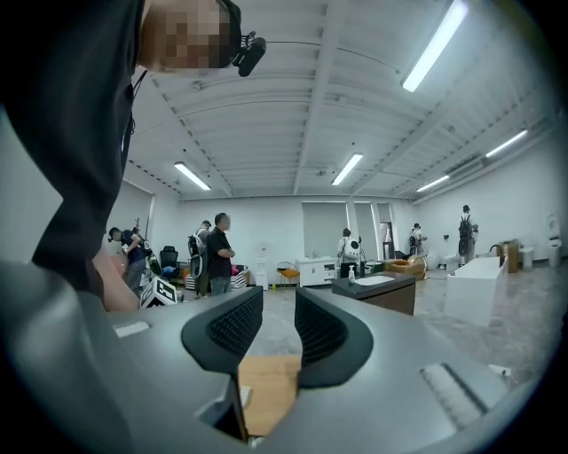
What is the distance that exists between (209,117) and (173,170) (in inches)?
74.01

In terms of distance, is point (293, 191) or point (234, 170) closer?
point (234, 170)

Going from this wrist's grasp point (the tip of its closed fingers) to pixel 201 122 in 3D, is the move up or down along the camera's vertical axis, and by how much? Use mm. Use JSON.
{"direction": "up", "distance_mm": 1469}

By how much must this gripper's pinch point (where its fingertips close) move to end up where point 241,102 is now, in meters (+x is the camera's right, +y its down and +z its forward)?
(-0.506, -1.521, 1.155)

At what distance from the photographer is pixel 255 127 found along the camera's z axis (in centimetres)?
169.0

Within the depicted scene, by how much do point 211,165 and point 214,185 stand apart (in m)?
1.130

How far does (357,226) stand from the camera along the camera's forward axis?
12.643ft

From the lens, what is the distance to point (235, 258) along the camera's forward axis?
11.630 feet

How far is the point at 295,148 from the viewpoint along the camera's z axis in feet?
7.224

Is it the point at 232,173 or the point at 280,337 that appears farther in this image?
the point at 232,173

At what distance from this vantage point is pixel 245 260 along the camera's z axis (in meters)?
3.545

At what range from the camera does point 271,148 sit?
2.184m

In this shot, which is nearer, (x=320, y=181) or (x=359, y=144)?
(x=359, y=144)

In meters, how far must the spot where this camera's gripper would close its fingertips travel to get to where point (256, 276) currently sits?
3.492

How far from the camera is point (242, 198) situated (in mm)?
3902

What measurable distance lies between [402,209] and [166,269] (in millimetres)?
7510

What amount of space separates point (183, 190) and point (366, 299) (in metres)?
4.865

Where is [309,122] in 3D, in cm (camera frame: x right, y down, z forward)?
(33.1, -130.8, 149.6)

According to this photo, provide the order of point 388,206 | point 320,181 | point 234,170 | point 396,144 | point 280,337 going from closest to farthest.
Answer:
1. point 280,337
2. point 396,144
3. point 234,170
4. point 320,181
5. point 388,206

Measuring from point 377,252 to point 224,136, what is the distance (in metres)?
5.032

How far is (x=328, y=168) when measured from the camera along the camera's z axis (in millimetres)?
2834

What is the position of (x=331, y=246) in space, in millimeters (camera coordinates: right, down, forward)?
(1400, 718, 3783)

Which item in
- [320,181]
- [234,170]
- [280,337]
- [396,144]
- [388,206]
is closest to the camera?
[280,337]

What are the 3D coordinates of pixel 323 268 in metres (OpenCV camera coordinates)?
(0.984, 1.138, 3.161)

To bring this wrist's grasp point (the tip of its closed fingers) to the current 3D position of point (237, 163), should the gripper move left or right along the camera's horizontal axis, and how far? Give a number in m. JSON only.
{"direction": "left", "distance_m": 0.957}

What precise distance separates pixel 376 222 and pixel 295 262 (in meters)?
3.032

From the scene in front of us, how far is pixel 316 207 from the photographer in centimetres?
401.1
